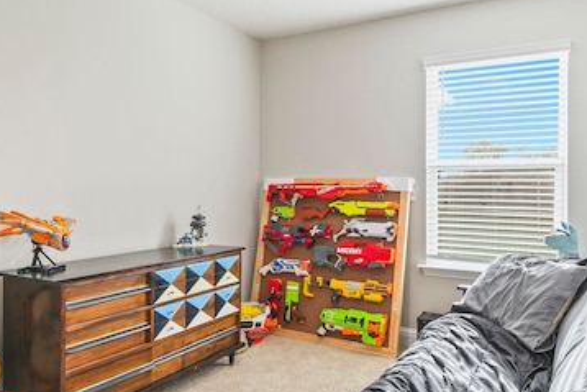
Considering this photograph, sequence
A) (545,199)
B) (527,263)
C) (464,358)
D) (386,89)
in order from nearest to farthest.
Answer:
1. (464,358)
2. (527,263)
3. (545,199)
4. (386,89)

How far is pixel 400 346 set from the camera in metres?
3.54

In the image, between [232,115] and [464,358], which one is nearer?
[464,358]

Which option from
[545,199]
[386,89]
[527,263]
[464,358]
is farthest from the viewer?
[386,89]

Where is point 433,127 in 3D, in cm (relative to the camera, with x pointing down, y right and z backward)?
(-53, 108, -355)

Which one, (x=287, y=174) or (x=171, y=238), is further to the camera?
(x=287, y=174)

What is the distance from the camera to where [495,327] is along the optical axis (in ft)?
6.85

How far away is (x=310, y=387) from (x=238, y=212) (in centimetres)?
172

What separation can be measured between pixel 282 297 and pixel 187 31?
2248 mm

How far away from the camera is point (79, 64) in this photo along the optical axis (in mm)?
2807

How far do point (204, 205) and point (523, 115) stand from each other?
246 centimetres

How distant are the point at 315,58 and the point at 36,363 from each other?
120 inches

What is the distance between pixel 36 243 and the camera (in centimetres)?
240

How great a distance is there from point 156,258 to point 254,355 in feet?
3.70

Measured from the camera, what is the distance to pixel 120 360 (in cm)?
244

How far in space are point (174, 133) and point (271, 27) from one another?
4.31 ft

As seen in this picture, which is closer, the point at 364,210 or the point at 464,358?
the point at 464,358

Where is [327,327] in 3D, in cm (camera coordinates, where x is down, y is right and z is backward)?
(104, 27, -369)

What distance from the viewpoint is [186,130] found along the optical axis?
3.57m

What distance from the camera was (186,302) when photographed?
2819mm

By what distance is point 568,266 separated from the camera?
7.09ft

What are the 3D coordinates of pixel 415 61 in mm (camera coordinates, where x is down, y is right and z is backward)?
(-1044, 954, -3611)

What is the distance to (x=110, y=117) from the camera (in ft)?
9.82
